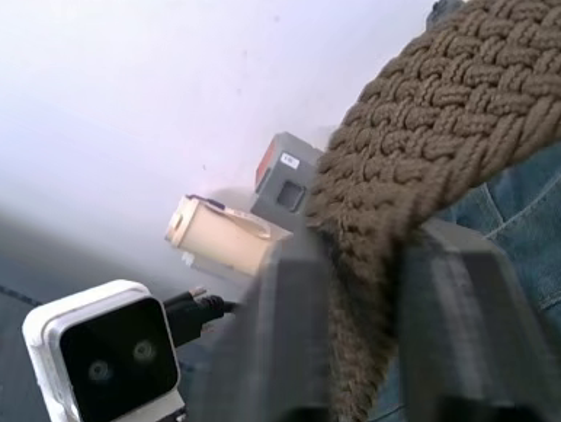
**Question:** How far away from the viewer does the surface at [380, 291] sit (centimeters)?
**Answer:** 9.0 cm

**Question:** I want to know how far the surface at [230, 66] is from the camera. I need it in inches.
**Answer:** 32.3 in

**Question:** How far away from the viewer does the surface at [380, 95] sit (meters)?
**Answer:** 0.091 m

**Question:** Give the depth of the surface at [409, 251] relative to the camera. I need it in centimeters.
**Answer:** 8.2 cm

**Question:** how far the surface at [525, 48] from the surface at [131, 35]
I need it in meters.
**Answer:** 0.785 m

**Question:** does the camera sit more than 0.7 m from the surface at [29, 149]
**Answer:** yes

